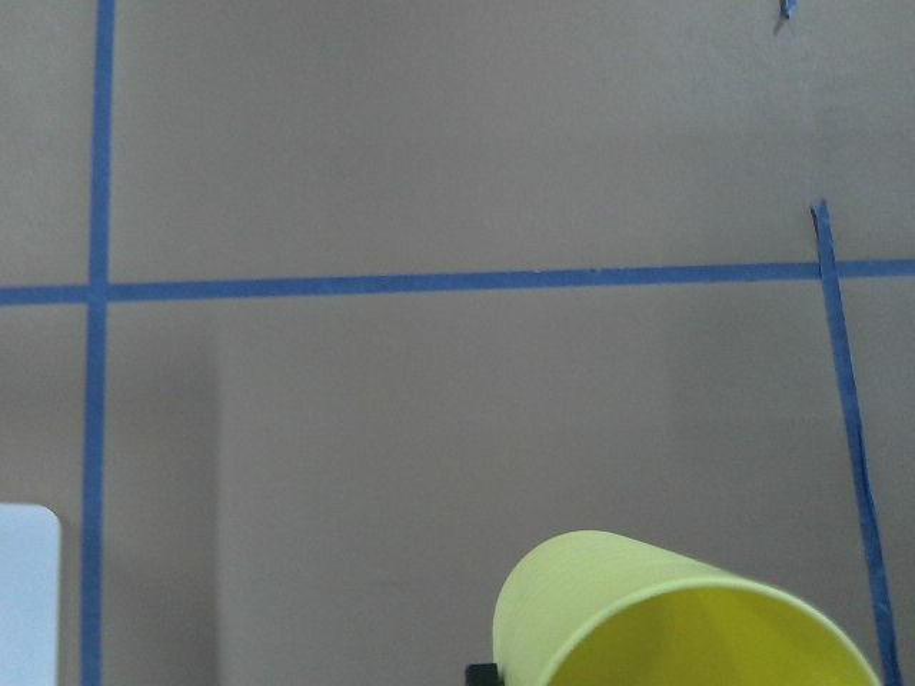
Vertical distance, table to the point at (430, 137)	0 millimetres
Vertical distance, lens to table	350 millimetres
